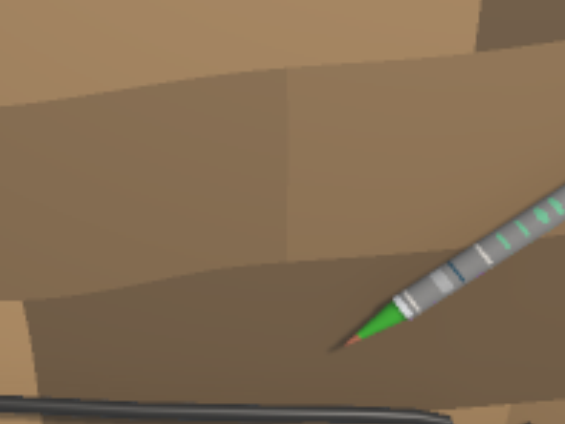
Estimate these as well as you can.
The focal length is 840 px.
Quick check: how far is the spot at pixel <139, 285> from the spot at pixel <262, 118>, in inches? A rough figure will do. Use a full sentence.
The distance of the spot at pixel <139, 285> from the spot at pixel <262, 118> is about 2 in.
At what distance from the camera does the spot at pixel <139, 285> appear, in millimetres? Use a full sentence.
Seen from the camera, the spot at pixel <139, 285> lies at a depth of 238 mm.
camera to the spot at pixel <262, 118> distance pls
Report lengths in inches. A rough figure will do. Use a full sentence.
In camera coordinates, the spot at pixel <262, 118> has a depth of 9 in.
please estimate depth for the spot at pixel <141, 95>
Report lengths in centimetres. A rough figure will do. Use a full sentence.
Measured from the camera, the spot at pixel <141, 95> is 22 cm away.
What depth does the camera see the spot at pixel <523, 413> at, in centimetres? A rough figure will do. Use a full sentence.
Relative to the camera, the spot at pixel <523, 413> sits at a depth of 29 cm.
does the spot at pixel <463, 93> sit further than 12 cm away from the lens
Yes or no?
yes
